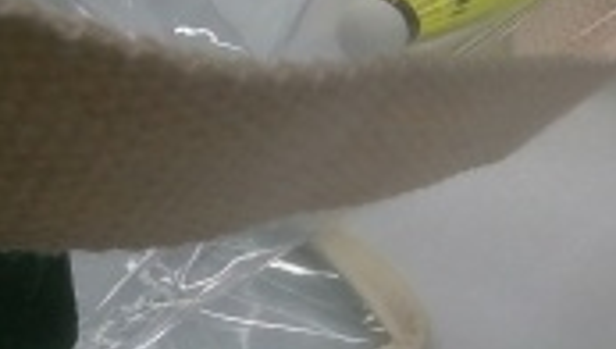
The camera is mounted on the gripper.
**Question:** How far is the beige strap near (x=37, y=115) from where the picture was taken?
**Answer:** Close to 5.1 cm.

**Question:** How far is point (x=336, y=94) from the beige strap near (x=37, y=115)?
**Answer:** They're about 2.4 cm apart.

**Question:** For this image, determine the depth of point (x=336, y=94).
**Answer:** I'd say 6.4 cm.

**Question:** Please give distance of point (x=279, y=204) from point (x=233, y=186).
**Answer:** Around 0.8 cm.

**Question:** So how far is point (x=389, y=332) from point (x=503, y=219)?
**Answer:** Somewhere around 6.2 cm.

